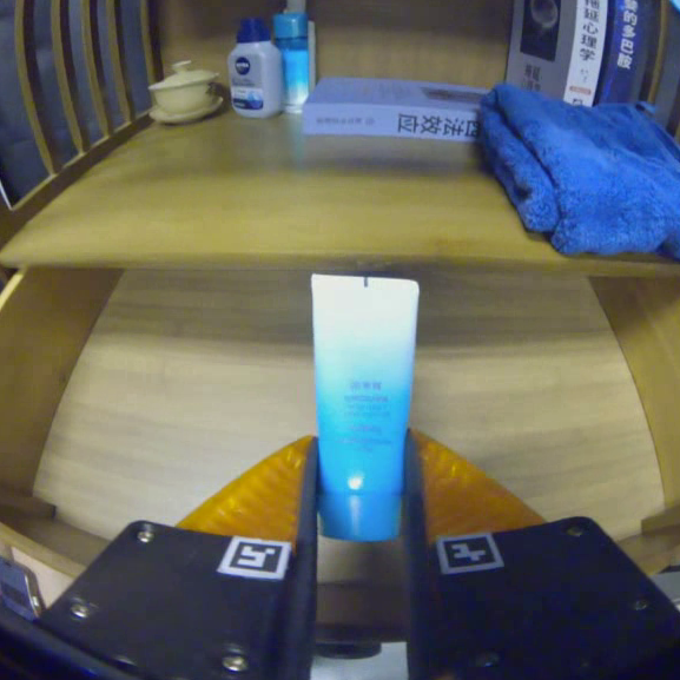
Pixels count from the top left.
would the blue-and-white tube be more than 0.05m across
A) No
B) Yes
A
Which is nearer to the camera, would you say: the blue pump bottle or the table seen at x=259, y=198?
A) the table
B) the blue pump bottle
A
Say which is more distant from the camera: the folded blue towel or the open drawer.
A) the open drawer
B) the folded blue towel
A
What depth does the camera see the saucer at?
A) 0.199m
B) 0.357m
B
